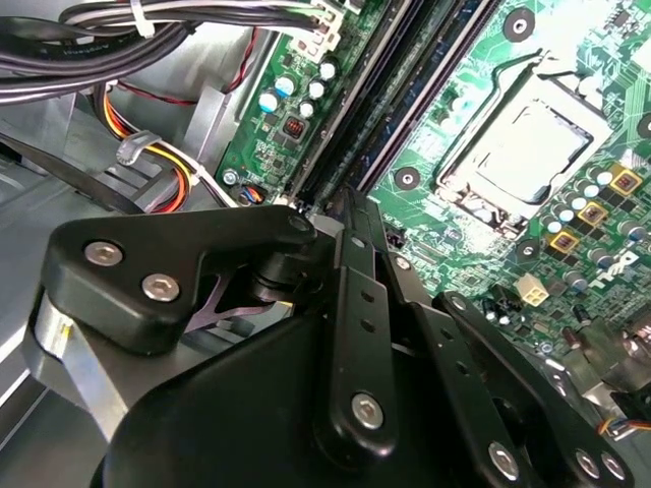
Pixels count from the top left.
Query: In the actual world, pixel (405,81) is how far from the bluish stick at (406,107), in centimeters?
Result: roughly 1.0 centimetres
Query: distance camera the bluish stick at (406,107)
Give it in centimeters.
Result: roughly 16.7 centimetres
Query: Camera distance of pixel (405,81), in centimeters?
Result: roughly 16.5 centimetres
Query: Please tell me the depth of pixel (385,305) as seen from the camera. Give it in centimeters.
Result: roughly 9.4 centimetres
Query: From where this photo was taken, how far away is pixel (210,32), in centimeters?
Result: roughly 18.1 centimetres
Query: How distant is pixel (633,378) from pixel (25,21), in centimeters?
Result: roughly 29.1 centimetres
Query: how far away is pixel (25,21) from the camera in this shot
Give it in centimeters.
Result: roughly 10.9 centimetres
